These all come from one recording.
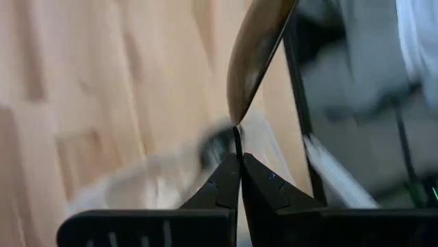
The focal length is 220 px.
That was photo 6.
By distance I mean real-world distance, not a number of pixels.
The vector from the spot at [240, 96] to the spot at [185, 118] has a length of 0.204 m.
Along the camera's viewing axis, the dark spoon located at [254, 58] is 0.081 m out.
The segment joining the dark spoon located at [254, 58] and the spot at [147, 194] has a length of 0.236 m.
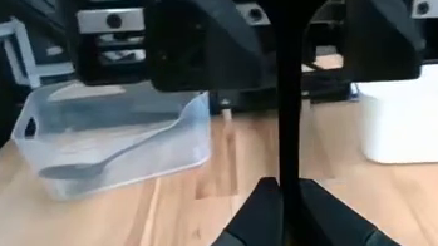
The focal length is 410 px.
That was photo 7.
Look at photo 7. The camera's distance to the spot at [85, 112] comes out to 0.549 m.
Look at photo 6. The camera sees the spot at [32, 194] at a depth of 0.230 m.
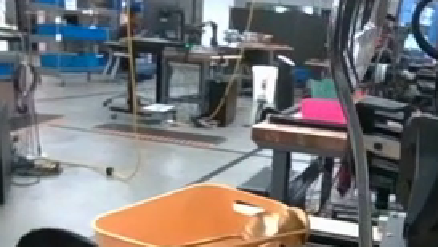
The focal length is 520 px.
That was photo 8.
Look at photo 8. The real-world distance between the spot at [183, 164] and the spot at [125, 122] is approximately 1.535 m.
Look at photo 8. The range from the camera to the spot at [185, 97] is 5.952 m.
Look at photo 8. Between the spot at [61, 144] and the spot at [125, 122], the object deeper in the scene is the spot at [125, 122].
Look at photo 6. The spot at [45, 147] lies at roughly 0.237 m from the camera.
